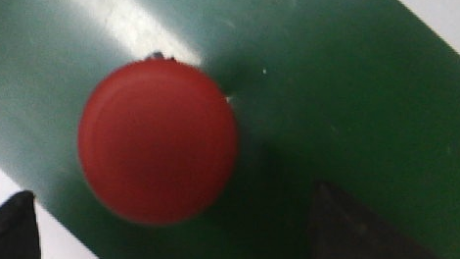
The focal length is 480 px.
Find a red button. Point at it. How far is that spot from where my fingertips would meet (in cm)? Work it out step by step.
Where the fingertips would meet: pixel (183, 225), depth ≈ 11.7 cm
Red button: pixel (158, 132), depth ≈ 12.4 cm
Forward = object depth − fingertip depth = 12.4 − 11.7 = 0.7 cm
Right of the fingertips ≈ -0.6 cm
Down from the fingertips ≈ -2.2 cm
Distance = √(forward² + right² + down²) = √(0.7² + (-0.6)² + (-2.2)²) = 2.4 cm
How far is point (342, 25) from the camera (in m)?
0.184
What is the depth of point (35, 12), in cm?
19.0
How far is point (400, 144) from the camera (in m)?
0.184
